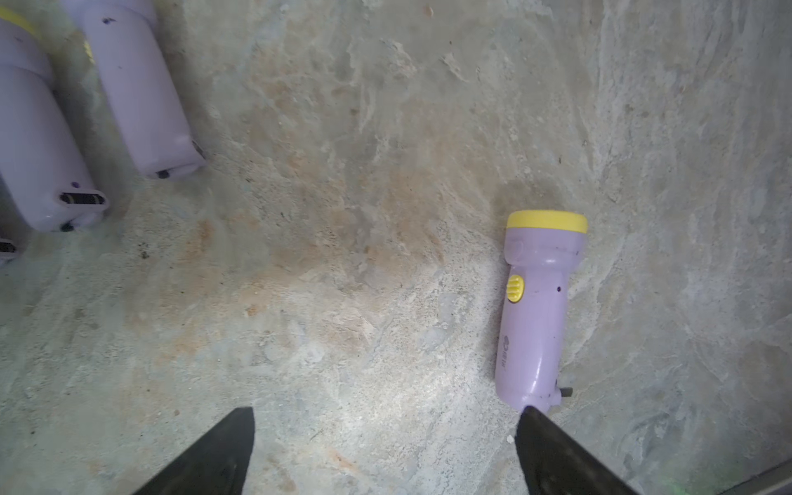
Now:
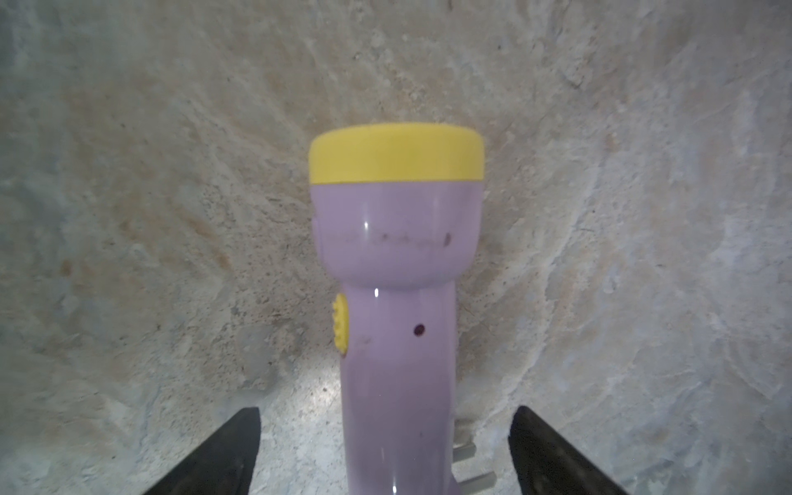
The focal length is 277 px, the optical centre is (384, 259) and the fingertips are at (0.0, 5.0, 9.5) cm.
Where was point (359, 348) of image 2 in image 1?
[531, 295]
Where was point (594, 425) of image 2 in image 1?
[622, 382]
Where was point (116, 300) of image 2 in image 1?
[385, 268]
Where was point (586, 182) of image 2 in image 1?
[618, 245]
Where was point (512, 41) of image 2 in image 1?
[586, 178]
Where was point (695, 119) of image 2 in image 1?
[669, 223]
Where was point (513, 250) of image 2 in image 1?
[581, 273]
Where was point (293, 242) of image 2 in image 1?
[475, 253]
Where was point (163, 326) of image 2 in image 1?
[403, 286]
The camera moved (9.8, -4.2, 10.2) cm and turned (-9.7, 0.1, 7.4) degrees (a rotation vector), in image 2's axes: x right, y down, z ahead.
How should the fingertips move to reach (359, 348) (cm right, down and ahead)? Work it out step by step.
In image 1: (531, 295)
Lens distortion: small
With the camera's turn undone = (531, 295) rotated by (9.7, -0.1, -7.4) degrees = (530, 229)
Parallax in x = 530 - 359 = 171 px
Pixels from centre = 530 - 384 = 146 px
Depth = (focal length · move right - pixels from centre · move ahead) / parallax = (277 · 9.8 - 146 · 10.2) / 171 = (2714.6 - 1489.2) / 171 = 1225.4 / 171 = 7.2 cm
Right of the camera ≈ -0.6 cm
Down from the camera ≈ 2.1 cm
From the fingertips = (right, down, depth) - fingertips = (-0.6, 2.1, 7.2) - (0.0, 5.0, 9.5) = (-0.6, -2.9, -2.3) cm
Is that point where the fingertips would close? no
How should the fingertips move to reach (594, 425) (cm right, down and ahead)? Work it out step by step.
In image 1: (622, 382)
Lens distortion: small
With the camera's turn undone = (622, 382) rotated by (9.7, -0.1, -7.4) degrees = (620, 300)
Parallax in y = 300 - 425 = -125 px
Pixels from centre = 300 - 259 = 41 px
Depth = (focal length · move down - pixels from centre · move ahead) / parallax = (277 · (-4.2) - 41 · 10.2) / (-125) = (-1163.4 - 418.2) / (-125) = -1581.6 / (-125) = 12.7 cm
Right of the camera ≈ 9.7 cm
Down from the camera ≈ 7.2 cm
From the fingertips = (right, down, depth) - fingertips = (9.7, 7.2, 12.7) - (0.0, 5.0, 9.5) = (9.7, 2.2, 3.2) cm
Is that point where the fingertips would close? no
